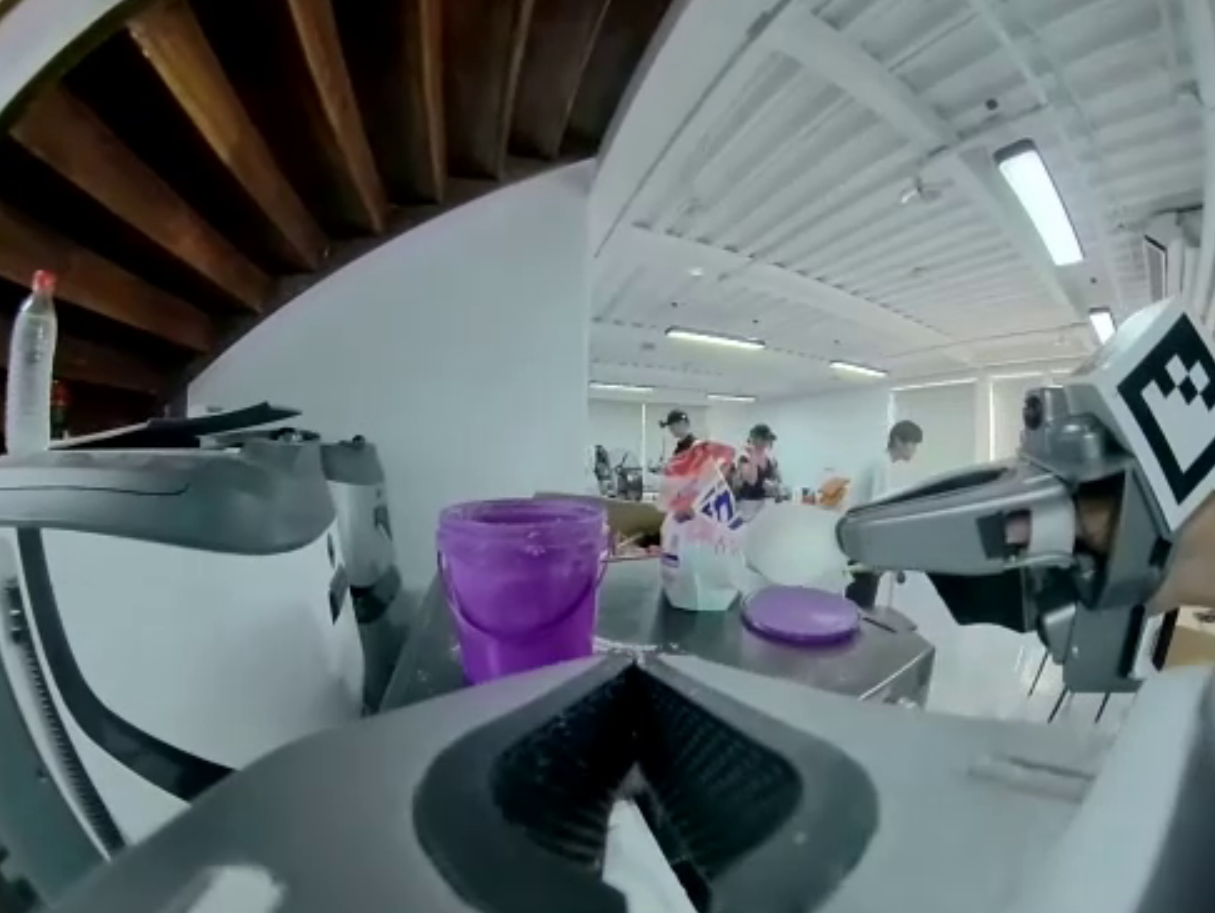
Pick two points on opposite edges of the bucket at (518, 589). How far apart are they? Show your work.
Actual size ~ 14.3 cm
Edge pixels: (442, 594), (600, 582)
Size in the image = sqrt((600 - 442)**2 + (594 - 582)**2) = 158 px
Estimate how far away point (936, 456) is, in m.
4.17
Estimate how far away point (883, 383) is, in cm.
457.5
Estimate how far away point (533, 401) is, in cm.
156.8
